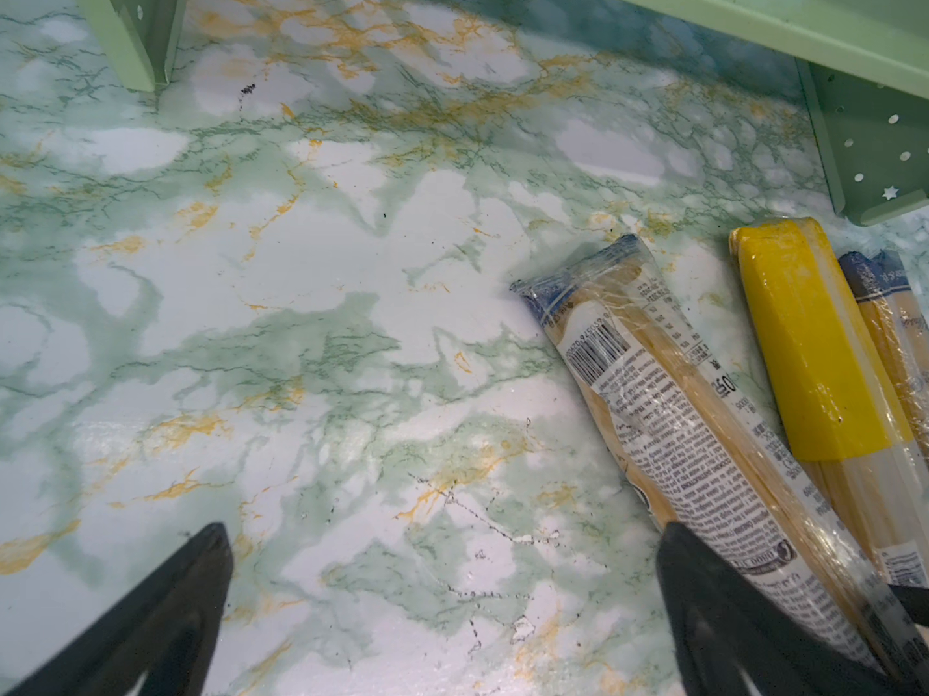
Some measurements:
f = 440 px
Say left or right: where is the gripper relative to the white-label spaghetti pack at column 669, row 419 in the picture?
left

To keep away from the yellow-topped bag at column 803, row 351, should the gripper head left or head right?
left

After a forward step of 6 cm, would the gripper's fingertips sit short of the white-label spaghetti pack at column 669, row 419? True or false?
true

